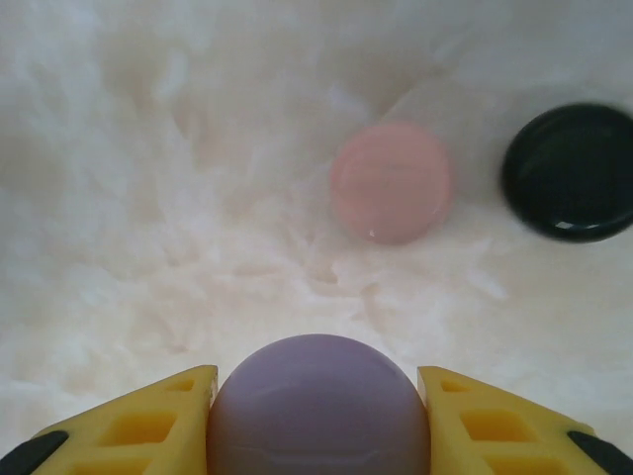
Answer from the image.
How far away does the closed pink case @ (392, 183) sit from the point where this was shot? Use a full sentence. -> The picture puts the closed pink case @ (392, 183) at a depth of 14.8 centimeters.
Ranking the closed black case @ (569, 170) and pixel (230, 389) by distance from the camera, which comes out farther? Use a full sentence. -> Of the pair the closed black case @ (569, 170) and pixel (230, 389), the one farther out is the closed black case @ (569, 170).
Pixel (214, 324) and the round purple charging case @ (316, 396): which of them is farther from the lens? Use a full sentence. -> Given pixel (214, 324) and the round purple charging case @ (316, 396), the farther one from the lens is pixel (214, 324).
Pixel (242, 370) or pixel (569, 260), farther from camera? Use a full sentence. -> Of pixel (242, 370) and pixel (569, 260), the one sitting further away is pixel (569, 260).
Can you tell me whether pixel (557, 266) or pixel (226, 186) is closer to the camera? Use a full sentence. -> Comparing pixel (557, 266) with pixel (226, 186), the nearer to the camera is pixel (557, 266).
